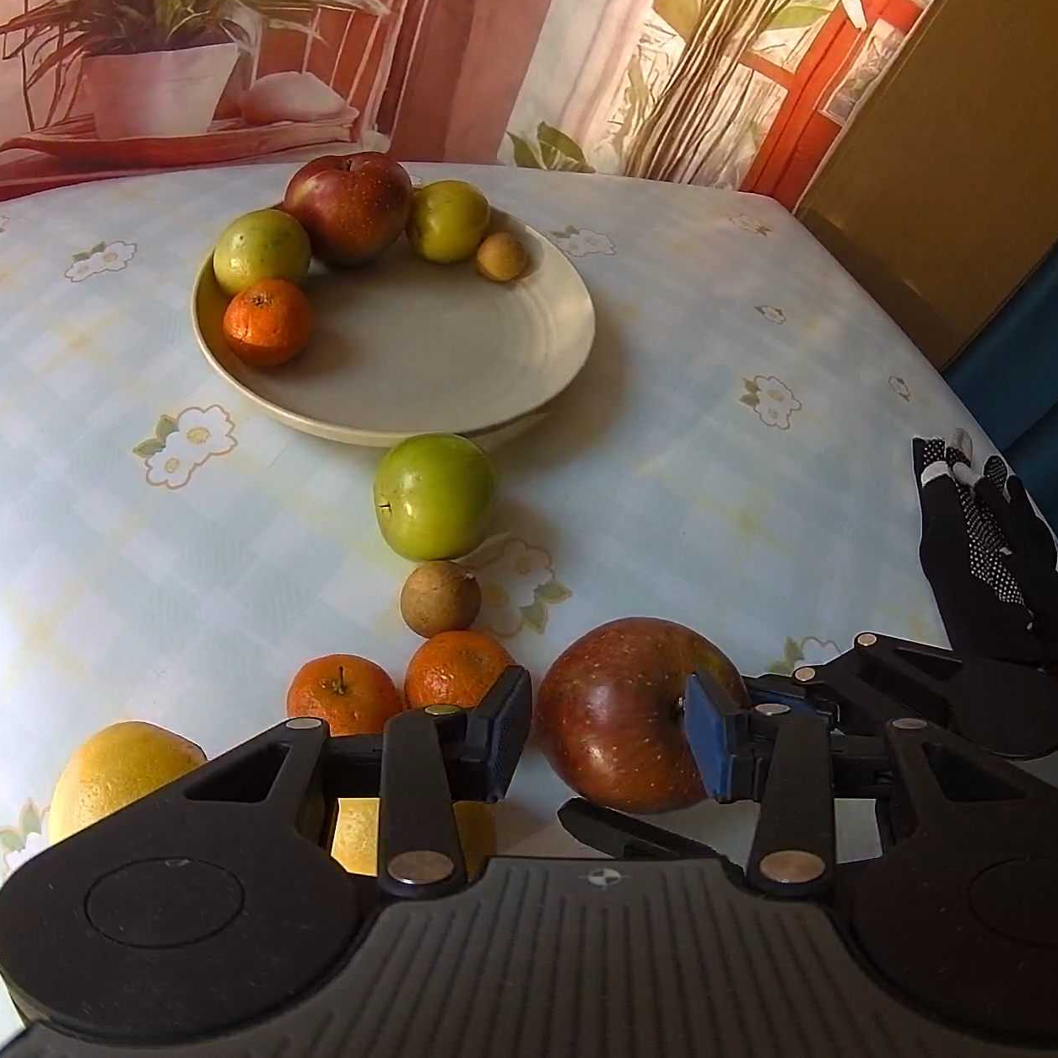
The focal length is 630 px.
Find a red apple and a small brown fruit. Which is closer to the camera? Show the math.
Red apple: at (611, 698), depth: about 15.5 cm
Small brown fruit: at (442, 595), depth: about 19.9 cm
Compare the depths: 15.5 < 19.9
Closer: red apple
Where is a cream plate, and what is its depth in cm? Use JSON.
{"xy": [414, 348], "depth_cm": 28.0}
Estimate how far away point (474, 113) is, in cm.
48.4
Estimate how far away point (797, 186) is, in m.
0.676
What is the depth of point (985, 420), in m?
0.738
